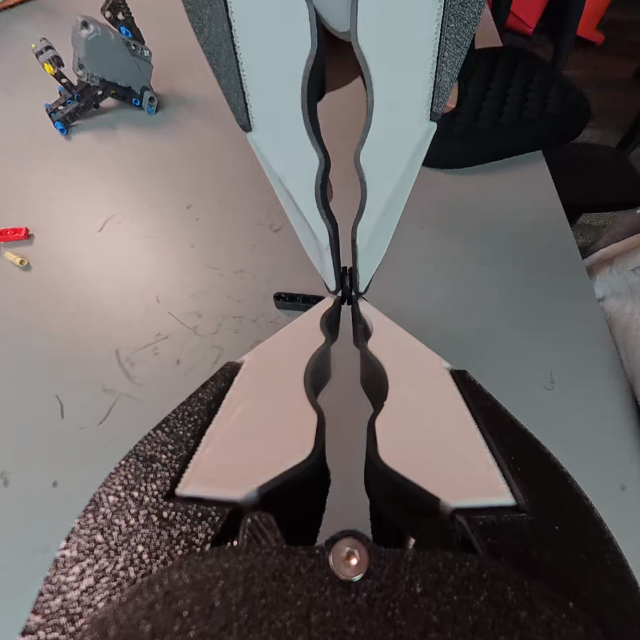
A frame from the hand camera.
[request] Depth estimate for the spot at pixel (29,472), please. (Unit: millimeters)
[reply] Approx. 167 millimeters
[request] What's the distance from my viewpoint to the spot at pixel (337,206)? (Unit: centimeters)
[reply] Approx. 25.0 centimeters
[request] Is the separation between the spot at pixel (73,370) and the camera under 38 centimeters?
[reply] Yep
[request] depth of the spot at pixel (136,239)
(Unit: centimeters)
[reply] Approx. 23.8 centimeters
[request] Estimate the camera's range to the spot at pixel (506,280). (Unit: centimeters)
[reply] Approx. 21.4 centimeters
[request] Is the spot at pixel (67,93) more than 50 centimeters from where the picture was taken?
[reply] Nope
